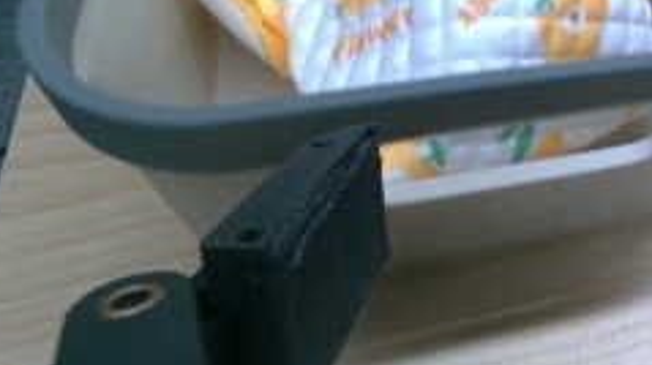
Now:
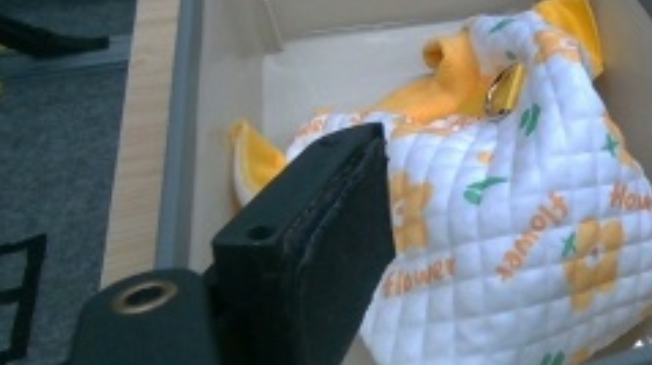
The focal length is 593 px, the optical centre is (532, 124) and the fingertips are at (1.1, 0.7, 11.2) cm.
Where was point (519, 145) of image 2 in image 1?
out of view
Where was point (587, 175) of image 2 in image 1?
out of view
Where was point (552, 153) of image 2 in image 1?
out of view
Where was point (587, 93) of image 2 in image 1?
out of view
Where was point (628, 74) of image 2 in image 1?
out of view
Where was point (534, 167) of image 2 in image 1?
out of view
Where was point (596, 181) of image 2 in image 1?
out of view
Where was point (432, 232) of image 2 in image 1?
out of view
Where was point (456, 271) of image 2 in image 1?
[414, 20]
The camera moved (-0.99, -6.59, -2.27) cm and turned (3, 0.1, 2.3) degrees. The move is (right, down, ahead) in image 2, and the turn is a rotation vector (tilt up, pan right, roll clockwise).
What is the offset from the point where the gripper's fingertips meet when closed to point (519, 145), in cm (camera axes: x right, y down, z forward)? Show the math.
Same point in image 1: out of view, so can't triangulate
Depth: about 20.6 cm
Right of the camera = (x - centre x) * depth / focal length = (519 - 532) * 20.6 / 593 = -0.5 cm
Down from the camera = (y - centre y) * depth / focal length = (145 - 124) * 20.6 / 593 = 0.7 cm
Offset = (right, down, depth) - fingertips = (-0.5, 0.7, 20.6) - (1.1, 0.7, 11.2) = (-1.6, 0.0, 9.4) cm
Is that point where the fingertips would close? no
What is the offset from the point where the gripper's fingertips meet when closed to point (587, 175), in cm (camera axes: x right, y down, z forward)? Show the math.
Same point in image 1: out of view, so can't triangulate
Depth: about 19.7 cm
Right of the camera = (x - centre x) * depth / focal length = (587 - 532) * 19.7 / 593 = 1.8 cm
Down from the camera = (y - centre y) * depth / focal length = (175 - 124) * 19.7 / 593 = 1.7 cm
Offset = (right, down, depth) - fingertips = (1.8, 1.7, 19.7) - (1.1, 0.7, 11.2) = (0.7, 1.0, 8.5) cm
Is that point where the fingertips would close? no
